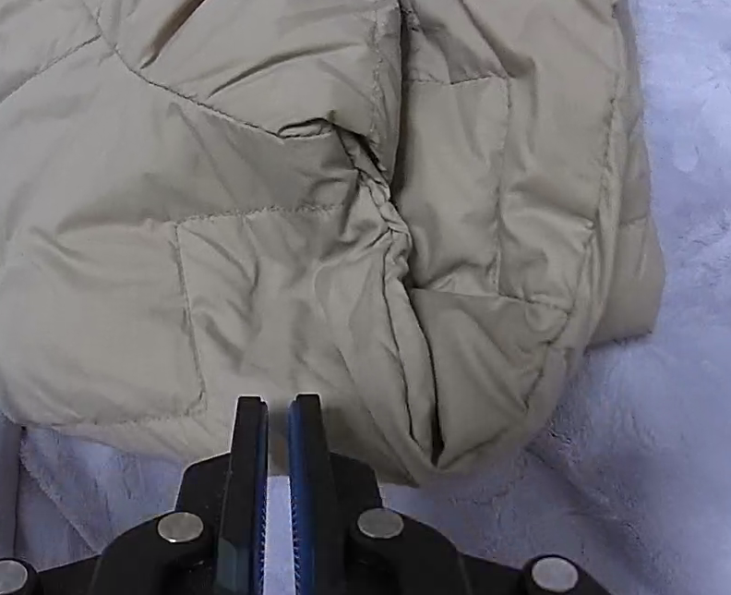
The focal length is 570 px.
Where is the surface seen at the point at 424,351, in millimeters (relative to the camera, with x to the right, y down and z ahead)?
(14, 12, 131)

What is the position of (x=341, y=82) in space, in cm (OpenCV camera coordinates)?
(-0.5, -5.4, 13.5)

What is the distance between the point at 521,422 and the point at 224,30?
0.419 ft

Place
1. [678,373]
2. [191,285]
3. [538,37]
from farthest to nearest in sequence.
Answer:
[678,373], [191,285], [538,37]

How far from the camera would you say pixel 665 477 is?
183 millimetres

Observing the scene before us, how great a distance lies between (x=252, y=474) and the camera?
3.63 inches

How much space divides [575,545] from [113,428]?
0.17 metres

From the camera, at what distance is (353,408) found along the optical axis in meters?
0.14

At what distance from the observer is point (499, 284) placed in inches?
5.30

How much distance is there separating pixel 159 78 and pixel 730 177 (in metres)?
0.20

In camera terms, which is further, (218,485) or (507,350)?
(507,350)

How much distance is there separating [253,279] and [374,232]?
1.40 inches

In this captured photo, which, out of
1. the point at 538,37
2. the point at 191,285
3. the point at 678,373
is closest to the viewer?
the point at 538,37

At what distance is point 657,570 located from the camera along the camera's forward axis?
0.590 feet

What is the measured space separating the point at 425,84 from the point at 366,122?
0.075ft

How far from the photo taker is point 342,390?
0.457 ft

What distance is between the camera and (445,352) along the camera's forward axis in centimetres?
13.2

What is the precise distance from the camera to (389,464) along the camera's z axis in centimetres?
13.8

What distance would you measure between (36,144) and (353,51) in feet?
0.37

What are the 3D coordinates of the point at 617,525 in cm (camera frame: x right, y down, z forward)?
(9.8, 8.6, 18.9)

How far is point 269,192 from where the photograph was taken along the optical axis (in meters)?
0.14

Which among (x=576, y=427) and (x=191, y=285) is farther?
(x=576, y=427)
